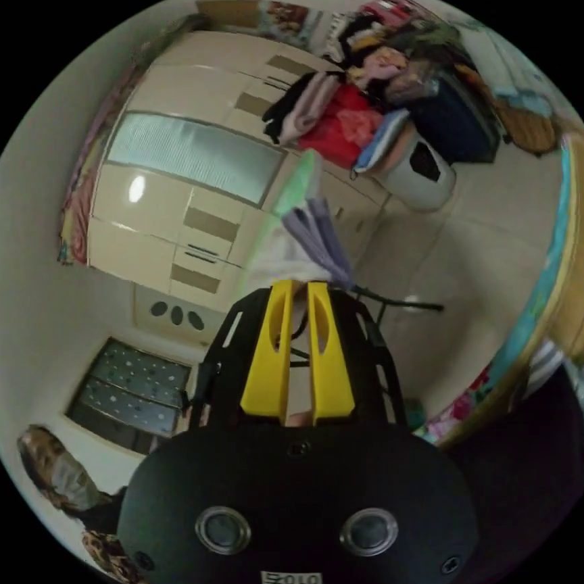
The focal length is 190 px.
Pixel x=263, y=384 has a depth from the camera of 64 mm.
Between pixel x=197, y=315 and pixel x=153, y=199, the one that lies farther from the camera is pixel x=197, y=315.
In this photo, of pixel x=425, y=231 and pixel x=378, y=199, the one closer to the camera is pixel x=425, y=231.
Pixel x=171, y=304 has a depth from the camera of 2075 mm.
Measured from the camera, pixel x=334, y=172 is 1040 mm away.
